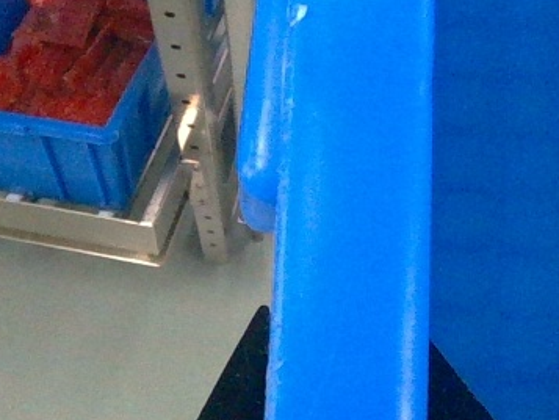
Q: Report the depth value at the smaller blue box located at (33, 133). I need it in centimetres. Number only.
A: 85.0
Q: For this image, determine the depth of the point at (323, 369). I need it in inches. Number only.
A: 2.6
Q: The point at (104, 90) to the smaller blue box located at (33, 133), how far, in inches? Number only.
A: 7.9
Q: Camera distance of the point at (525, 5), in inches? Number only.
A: 9.1
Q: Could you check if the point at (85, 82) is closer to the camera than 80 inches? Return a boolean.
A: true
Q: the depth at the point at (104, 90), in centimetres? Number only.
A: 102.1
